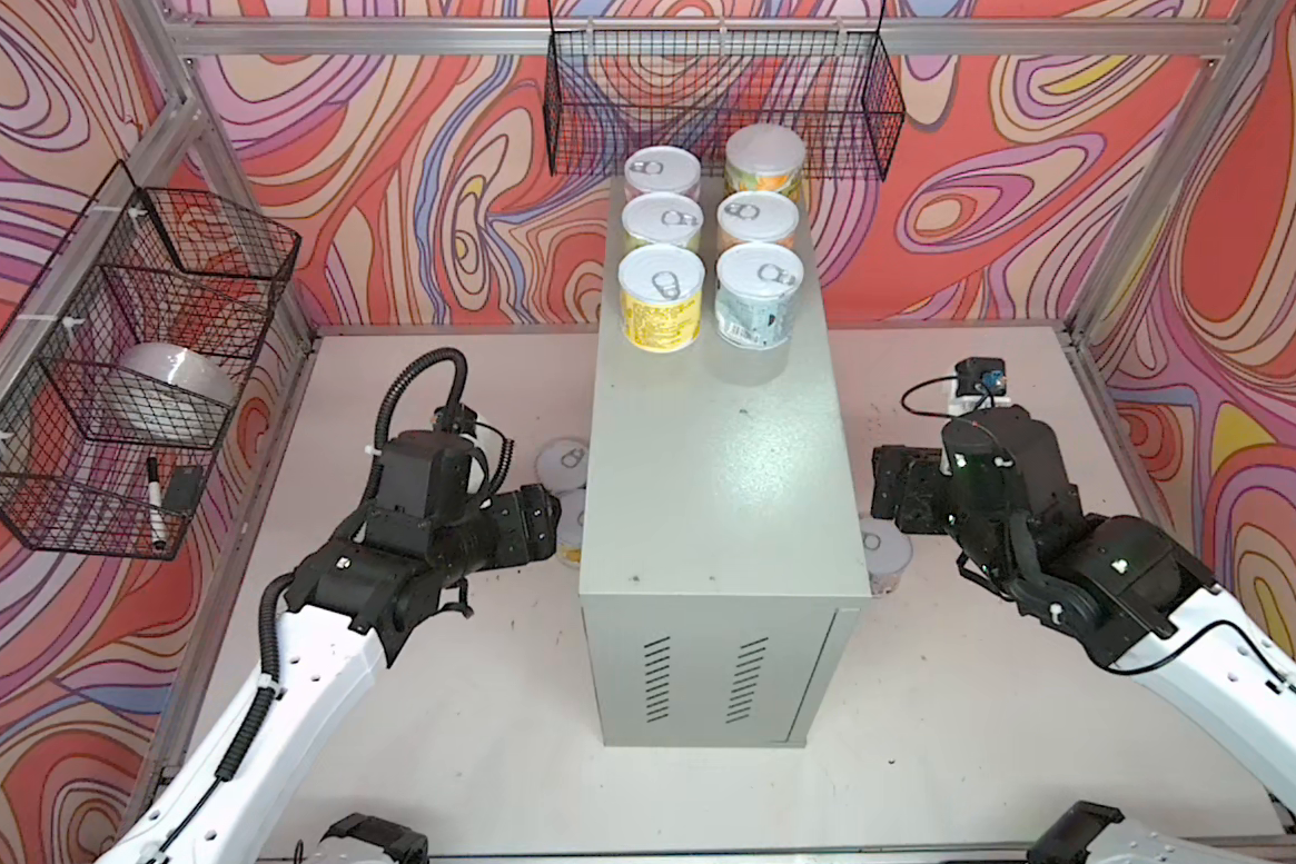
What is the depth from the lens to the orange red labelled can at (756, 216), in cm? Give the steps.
Actual span ≈ 7.6 cm
Opposite edges: (715, 216), (797, 216)
Span in pixels = 797 - 715 = 82 px
Focal length ≈ 820 px
Depth = focal length · actual span / span in pixels = 820 · 7.6 / 82 = 76.0 cm
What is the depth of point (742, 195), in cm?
78.2
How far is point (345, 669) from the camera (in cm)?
49.7
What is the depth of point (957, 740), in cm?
85.7
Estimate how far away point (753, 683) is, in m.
0.712
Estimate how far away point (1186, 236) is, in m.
1.054
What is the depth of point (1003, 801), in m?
0.818
